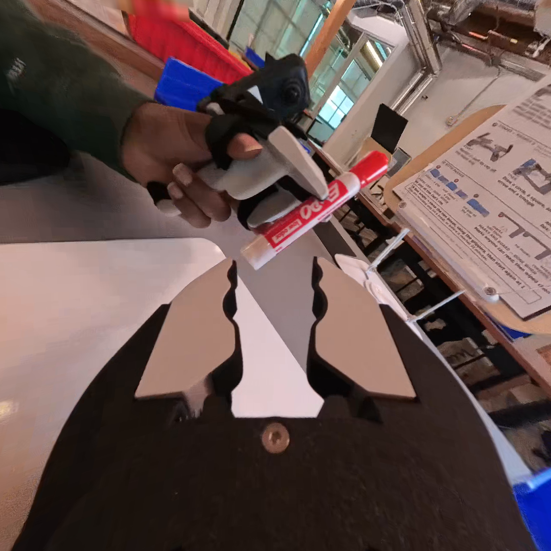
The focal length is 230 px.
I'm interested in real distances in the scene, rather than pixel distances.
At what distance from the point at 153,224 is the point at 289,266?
0.198 metres

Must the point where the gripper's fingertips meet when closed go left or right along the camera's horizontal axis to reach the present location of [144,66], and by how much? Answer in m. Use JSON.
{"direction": "left", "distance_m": 0.310}

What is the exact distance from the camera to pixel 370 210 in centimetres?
174.8

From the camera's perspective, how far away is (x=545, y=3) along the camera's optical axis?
2072mm

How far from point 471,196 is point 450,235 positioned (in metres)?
0.073

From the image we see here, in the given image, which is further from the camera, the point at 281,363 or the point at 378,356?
the point at 281,363

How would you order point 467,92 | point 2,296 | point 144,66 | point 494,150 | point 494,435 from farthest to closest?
point 467,92 > point 144,66 > point 494,435 > point 494,150 > point 2,296

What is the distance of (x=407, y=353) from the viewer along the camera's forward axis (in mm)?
72

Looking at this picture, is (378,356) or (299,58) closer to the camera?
(378,356)

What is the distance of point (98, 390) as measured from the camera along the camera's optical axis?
62mm

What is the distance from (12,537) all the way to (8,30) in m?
0.312

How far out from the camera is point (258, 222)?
0.196m

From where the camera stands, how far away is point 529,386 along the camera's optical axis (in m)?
3.056

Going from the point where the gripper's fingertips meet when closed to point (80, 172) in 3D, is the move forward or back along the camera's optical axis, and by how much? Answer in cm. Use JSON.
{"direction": "forward", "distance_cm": 9.6}

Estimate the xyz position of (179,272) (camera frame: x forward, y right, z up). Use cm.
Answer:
(22.9, -9.5, 0.3)

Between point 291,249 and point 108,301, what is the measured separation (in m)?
0.287

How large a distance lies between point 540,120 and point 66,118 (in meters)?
0.611

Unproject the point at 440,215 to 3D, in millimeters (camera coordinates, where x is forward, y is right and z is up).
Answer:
(392, 281, 102)

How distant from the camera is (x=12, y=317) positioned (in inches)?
5.32

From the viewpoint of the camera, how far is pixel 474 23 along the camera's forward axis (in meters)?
3.196

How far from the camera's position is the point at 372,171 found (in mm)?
156

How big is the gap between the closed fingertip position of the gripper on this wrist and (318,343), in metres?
0.077

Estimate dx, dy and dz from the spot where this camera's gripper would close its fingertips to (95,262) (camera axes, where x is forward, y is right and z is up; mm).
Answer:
(42, -144, 2)

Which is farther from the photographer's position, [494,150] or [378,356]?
[494,150]

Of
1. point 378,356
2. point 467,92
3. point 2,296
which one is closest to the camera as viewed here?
point 378,356

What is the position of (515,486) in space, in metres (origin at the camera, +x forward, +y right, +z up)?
(0.161, 0.167, -0.147)

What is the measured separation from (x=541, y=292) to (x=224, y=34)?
644.1 centimetres
